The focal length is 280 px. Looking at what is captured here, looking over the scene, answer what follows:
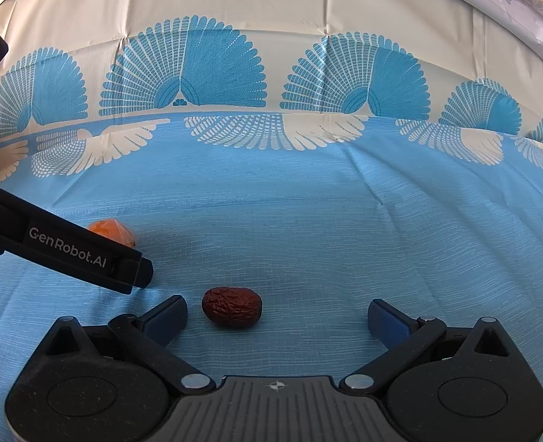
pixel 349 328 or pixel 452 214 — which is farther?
pixel 452 214

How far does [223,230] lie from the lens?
194mm

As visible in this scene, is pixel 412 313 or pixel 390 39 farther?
pixel 390 39

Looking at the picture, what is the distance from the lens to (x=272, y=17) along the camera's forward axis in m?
0.338

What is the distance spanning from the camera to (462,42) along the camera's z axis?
1.156 ft

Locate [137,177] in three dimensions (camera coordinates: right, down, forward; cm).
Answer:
(-13.7, -4.5, 26.1)

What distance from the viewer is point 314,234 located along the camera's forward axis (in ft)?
0.623

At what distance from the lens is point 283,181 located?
0.248m

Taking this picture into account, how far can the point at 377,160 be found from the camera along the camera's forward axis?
0.928ft

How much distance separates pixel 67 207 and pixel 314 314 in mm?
249

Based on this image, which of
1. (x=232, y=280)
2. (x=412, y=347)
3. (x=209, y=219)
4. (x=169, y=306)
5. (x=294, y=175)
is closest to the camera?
(x=412, y=347)

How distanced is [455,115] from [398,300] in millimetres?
462

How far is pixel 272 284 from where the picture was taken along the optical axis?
0.155m

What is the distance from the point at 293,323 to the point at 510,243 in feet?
0.666

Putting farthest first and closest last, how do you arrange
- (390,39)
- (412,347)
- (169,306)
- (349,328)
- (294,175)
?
(390,39) → (294,175) → (349,328) → (169,306) → (412,347)

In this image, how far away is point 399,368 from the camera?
5.9 centimetres

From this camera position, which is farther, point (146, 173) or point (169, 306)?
point (146, 173)

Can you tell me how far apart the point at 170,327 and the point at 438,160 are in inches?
13.43

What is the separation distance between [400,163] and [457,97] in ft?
0.959

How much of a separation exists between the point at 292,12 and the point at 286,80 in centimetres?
11.6

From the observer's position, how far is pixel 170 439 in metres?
0.036

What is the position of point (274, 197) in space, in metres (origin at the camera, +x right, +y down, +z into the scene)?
(0.002, -0.019, 0.227)

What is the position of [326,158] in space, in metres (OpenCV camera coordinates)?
(0.057, -0.065, 0.284)
